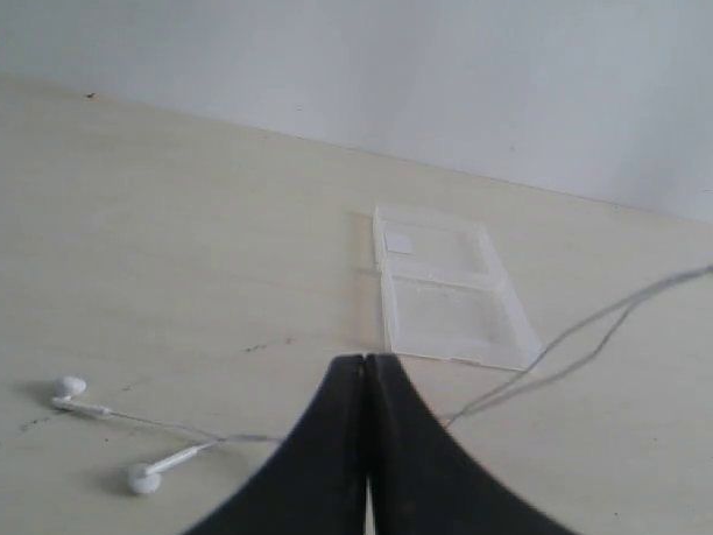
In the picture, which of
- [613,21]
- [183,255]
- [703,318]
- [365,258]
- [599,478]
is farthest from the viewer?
[613,21]

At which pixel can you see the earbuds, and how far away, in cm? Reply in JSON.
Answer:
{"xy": [69, 386], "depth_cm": 32.5}

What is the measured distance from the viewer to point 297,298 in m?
0.430

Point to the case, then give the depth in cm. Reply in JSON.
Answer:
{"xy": [454, 305], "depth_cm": 46.6}

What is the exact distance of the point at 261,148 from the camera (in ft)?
2.046

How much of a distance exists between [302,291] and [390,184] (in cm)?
22.9

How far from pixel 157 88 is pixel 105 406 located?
428mm

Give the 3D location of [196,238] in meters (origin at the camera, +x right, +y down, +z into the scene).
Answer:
(-0.129, -0.024, 0.464)

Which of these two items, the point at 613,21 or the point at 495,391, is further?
the point at 613,21

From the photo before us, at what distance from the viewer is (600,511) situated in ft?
1.110

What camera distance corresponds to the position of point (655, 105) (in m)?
0.639

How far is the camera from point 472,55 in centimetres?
60.8

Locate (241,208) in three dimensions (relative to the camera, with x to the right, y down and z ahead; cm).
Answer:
(-10.4, -5.4, 51.6)

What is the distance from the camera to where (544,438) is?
374mm

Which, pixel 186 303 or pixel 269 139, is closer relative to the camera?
pixel 186 303

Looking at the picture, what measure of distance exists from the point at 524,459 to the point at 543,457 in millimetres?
14

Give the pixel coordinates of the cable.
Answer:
(594, 330)

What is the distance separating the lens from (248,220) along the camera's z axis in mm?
501

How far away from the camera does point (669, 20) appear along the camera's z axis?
583 millimetres

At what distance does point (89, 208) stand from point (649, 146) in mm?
602
